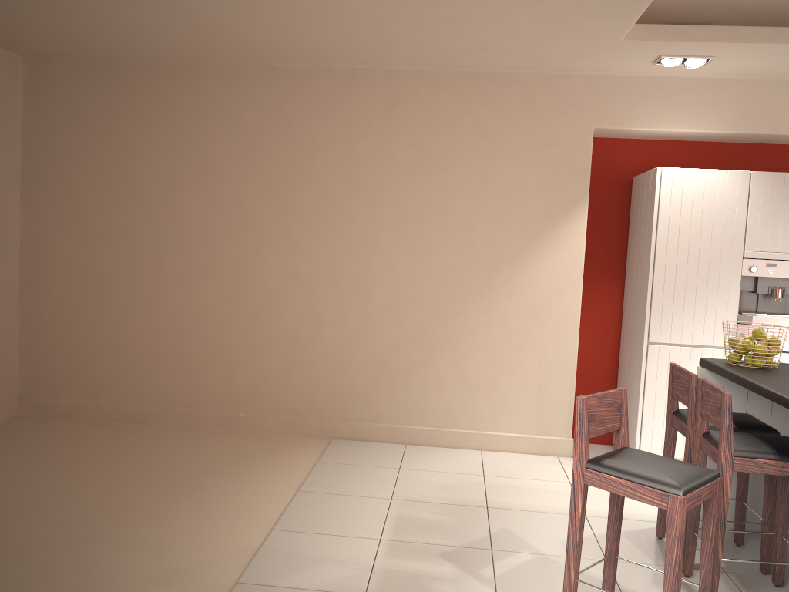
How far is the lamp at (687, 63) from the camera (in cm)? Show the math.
Edges: (656, 61), (707, 63)
Physical span ~ 35.9 cm
Span in pixels = sqrt((707 - 656)**2 + (63 - 61)**2) = 51 px
Focal length ~ 680 px
Distance from the camera = focal length * physical span / span in pixels = 680 * 35.9 / 51 = 478.7 cm
